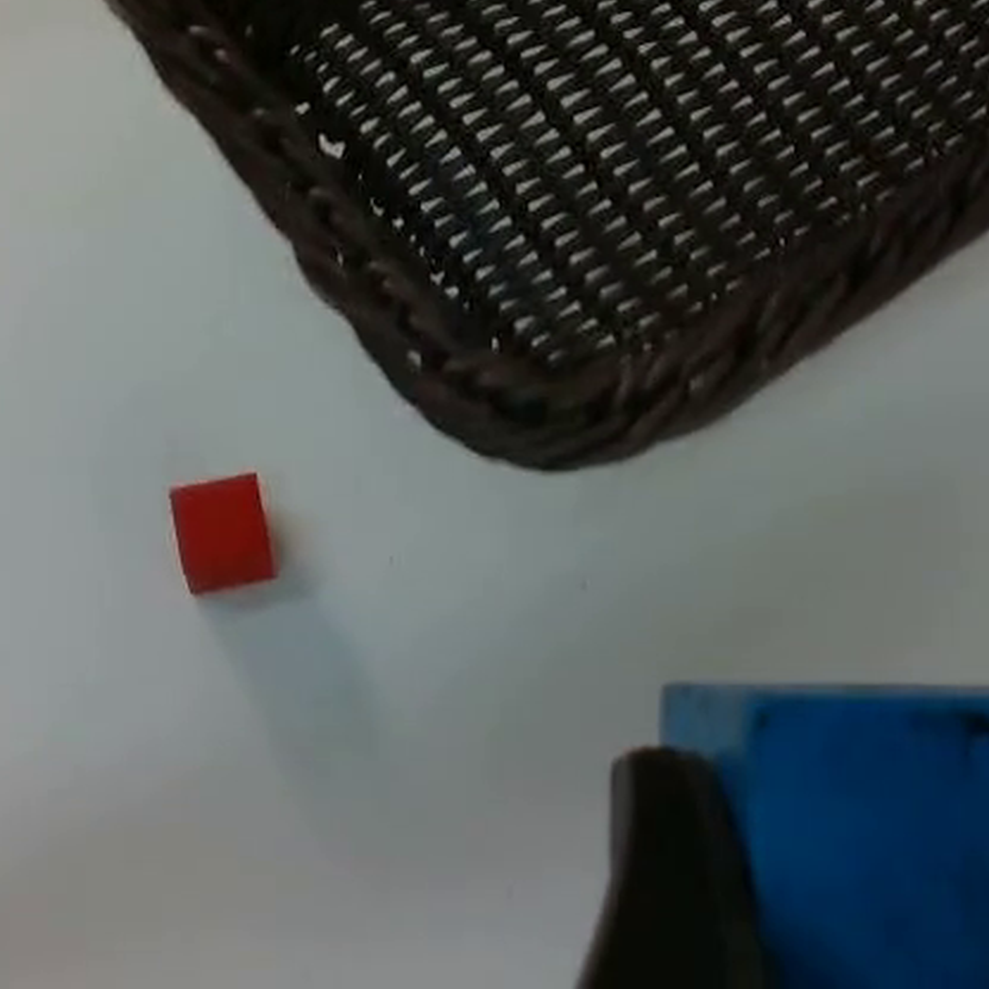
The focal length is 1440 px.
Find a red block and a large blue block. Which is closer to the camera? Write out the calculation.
Red block: at (222, 533), depth ≈ 47.3 cm
Large blue block: at (966, 788), depth ≈ 9.4 cm
Depths: 9.4 < 47.3
Closer: large blue block
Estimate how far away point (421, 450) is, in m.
0.523
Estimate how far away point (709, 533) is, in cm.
51.6
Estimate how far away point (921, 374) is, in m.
0.550
